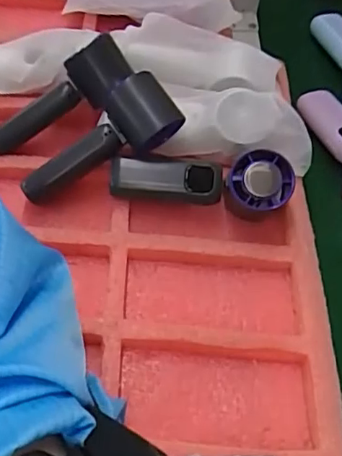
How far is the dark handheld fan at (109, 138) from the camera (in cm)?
49.4
